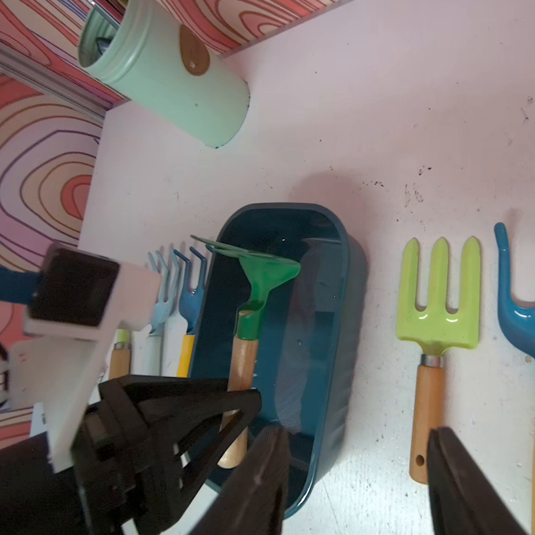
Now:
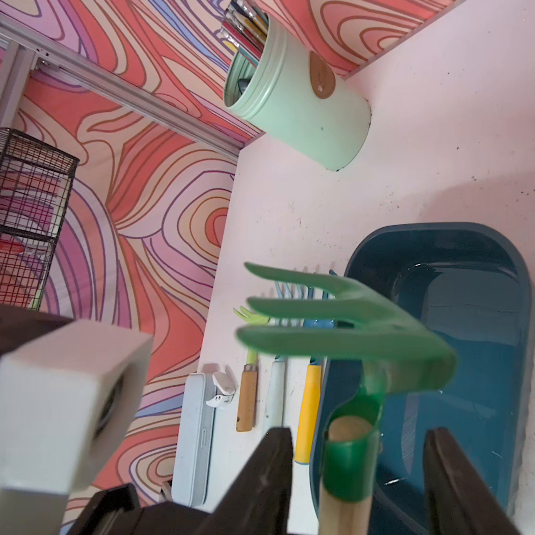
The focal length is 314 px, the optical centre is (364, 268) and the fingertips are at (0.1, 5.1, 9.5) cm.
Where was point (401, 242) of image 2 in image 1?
[267, 218]
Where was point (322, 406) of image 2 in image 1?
[193, 367]
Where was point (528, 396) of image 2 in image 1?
[358, 336]
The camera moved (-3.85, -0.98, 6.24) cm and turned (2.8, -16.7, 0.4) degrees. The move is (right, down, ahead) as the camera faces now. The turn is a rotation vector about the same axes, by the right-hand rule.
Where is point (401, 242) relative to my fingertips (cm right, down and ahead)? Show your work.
Same point in image 1: (267, 218)
Lens distortion: small
Without the rotation = (267, 218) rotated by (-2.8, 16.7, -0.4) degrees = (361, 236)
Shift in x = 361 − 401 = -40 px
Pixels from centre = 361 − 364 = -3 px
Depth = (focal length × move right − pixels from centre × move ahead) ÷ shift = (314 × (-3.85) − (-3) × 6.24) ÷ (-40) = (-1208.9 − (-18.72)) ÷ (-40) = -1190.18 ÷ (-40) = 29.8 cm
Right of the camera ≈ 3.5 cm
Down from the camera ≈ -2.2 cm
Offset = (right, down, depth) − fingertips = (3.5, -2.2, 29.8) − (0.1, 5.1, 9.5) = (3.4, -7.3, 20.3) cm
If I closed now, would that point be between the fingertips? no
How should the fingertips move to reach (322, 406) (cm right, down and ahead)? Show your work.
Same point in image 1: (193, 367)
Lens distortion: small
Without the rotation = (193, 367) rotated by (-2.8, 16.7, -0.4) degrees = (297, 374)
Shift in y = 374 − 406 = -32 px
Pixels from centre = 374 − 268 = 106 px
Depth = (focal length × move down − pixels from centre × move ahead) ÷ shift = (314 × (-0.98) − 106 × 6.24) ÷ (-32) = (-307.72 − 661.44) ÷ (-32) = -969.16 ÷ (-32) = 30.3 cm
Right of the camera ≈ -4.1 cm
Down from the camera ≈ 12.5 cm
Offset = (right, down, depth) − fingertips = (-4.1, 12.5, 30.3) − (0.1, 5.1, 9.5) = (-4.2, 7.4, 20.8) cm
If I closed now, would that point be between the fingertips? no
